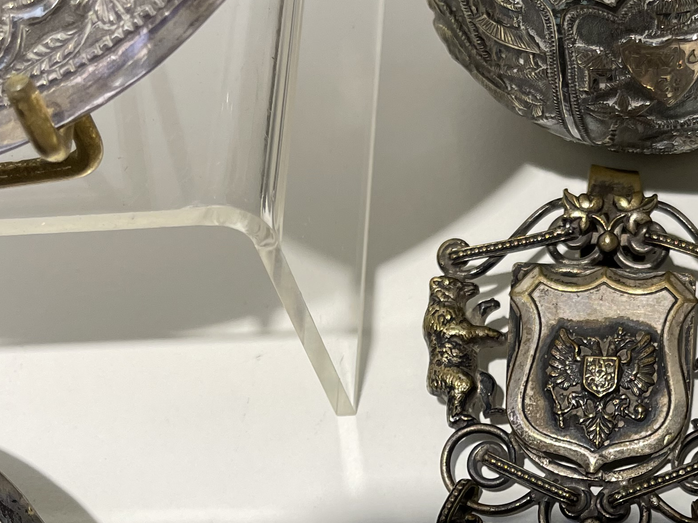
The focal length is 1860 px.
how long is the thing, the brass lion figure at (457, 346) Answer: 20 mm
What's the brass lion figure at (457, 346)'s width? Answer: 10 mm
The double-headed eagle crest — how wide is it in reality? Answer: 16 mm
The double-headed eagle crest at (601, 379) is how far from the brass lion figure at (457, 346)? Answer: 21 mm
